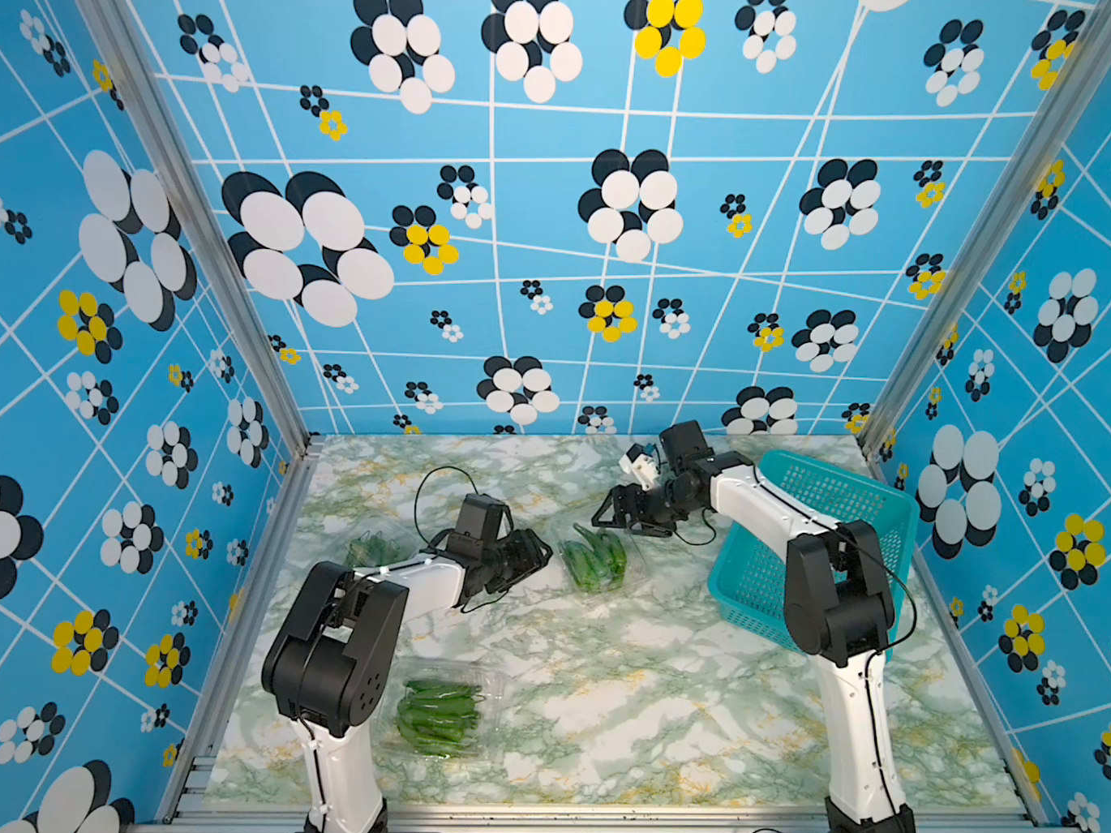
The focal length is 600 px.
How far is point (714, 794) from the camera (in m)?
0.807
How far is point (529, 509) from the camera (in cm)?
111.9
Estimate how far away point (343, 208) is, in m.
0.904
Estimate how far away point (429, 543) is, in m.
0.795
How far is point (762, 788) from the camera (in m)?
0.816
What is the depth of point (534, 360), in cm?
112.3
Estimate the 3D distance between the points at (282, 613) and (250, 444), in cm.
32.6
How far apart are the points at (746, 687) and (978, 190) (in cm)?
81.1
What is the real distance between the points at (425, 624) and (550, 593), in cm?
21.1
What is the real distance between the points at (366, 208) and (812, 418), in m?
0.928
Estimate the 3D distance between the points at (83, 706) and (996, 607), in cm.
127.1
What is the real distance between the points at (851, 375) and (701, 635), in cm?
59.8
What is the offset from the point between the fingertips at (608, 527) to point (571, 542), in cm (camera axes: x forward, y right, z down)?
2.3, -6.2, 2.7
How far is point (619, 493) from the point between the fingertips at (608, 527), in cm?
10.1
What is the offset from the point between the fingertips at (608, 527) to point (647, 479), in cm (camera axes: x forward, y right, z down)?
-5.3, 5.7, -8.0
